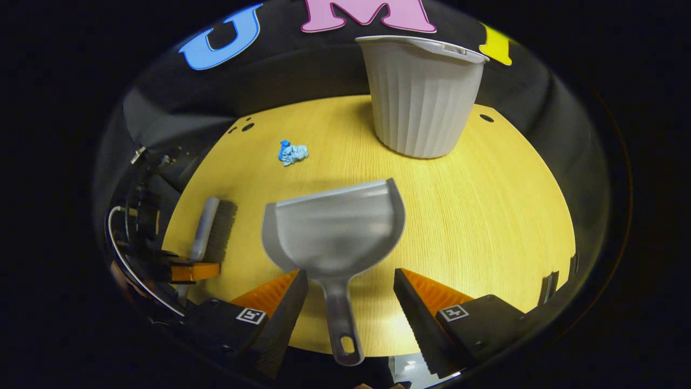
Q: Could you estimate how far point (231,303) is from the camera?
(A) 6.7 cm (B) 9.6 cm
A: A
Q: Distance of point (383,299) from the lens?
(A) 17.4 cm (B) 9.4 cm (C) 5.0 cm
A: A
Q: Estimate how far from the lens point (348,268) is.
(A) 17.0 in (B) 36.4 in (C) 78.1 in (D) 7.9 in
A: D
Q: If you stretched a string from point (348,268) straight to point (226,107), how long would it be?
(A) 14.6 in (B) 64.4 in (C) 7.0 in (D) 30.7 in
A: D
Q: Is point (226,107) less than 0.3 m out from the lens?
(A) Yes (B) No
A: B
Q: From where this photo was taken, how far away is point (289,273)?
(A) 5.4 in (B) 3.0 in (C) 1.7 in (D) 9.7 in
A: A
